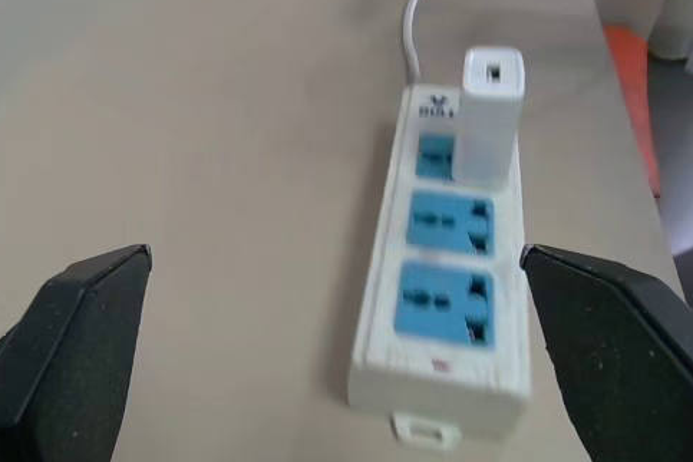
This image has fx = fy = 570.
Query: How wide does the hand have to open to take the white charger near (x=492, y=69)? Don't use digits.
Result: two centimetres
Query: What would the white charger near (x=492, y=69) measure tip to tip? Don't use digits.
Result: six centimetres
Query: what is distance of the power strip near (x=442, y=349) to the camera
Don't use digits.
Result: nineteen centimetres
